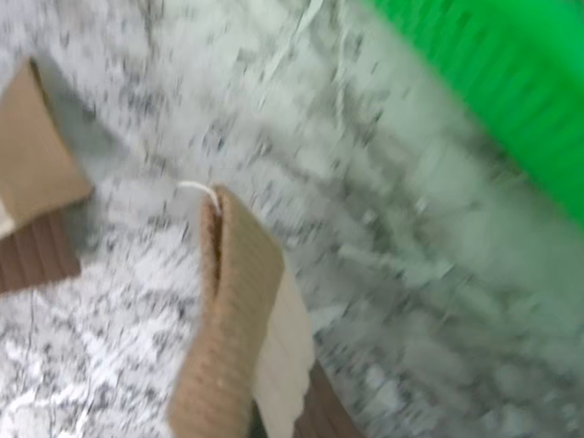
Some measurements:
Measure how far the spot at column 368, row 60 and the spot at column 98, row 378 are from each other. (Unit: cm) No need to be exact. Just the number. -> 17
What's the z-distance of the spot at column 133, row 402 from the camera, in cm? No need to be exact. Just the number. -> 19
Please compare the spot at column 98, row 378 and the spot at column 510, row 352 and say which is nearer to the camera. -> spot at column 98, row 378
Say the depth of the spot at column 508, row 349. (Unit: cm) No need to be exact. Just the number. -> 22
Is the spot at column 243, row 41 at less than 30 centimeters from the camera? (Y/N) -> Y.
